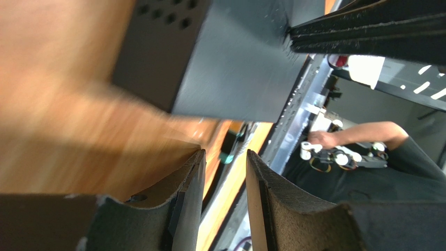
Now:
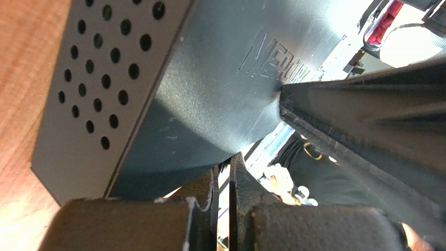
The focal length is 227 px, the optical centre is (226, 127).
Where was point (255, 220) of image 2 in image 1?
on the gripper
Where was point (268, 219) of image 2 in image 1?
on the gripper
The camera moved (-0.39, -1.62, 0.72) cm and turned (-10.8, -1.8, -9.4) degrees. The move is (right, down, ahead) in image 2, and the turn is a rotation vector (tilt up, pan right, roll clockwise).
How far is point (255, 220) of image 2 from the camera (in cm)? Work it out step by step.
Same point in image 1: it moves with the camera, so can't triangulate
Estimated depth ≈ 3.2 cm
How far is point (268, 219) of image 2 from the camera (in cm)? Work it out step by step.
Same point in image 1: it moves with the camera, so can't triangulate
Estimated depth ≈ 3.1 cm
